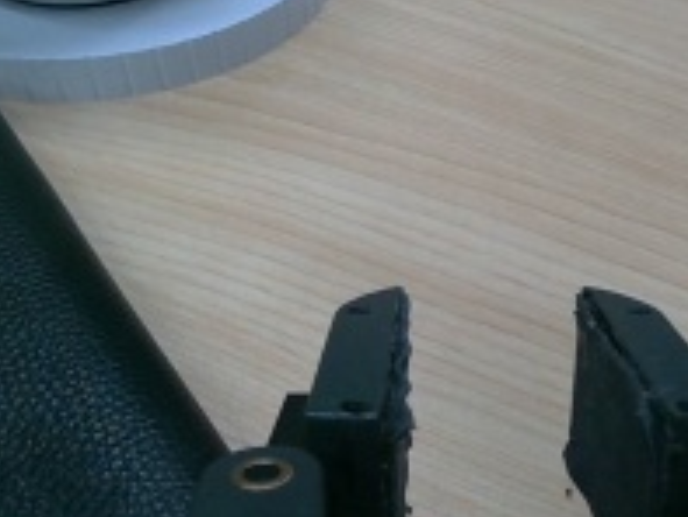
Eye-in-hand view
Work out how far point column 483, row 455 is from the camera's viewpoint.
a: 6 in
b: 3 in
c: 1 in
a
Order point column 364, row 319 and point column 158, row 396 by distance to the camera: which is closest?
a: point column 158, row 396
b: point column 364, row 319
b
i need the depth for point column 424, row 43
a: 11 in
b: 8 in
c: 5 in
a
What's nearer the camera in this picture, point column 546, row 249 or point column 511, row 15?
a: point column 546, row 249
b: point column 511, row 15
a
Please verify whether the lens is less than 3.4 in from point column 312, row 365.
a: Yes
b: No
b
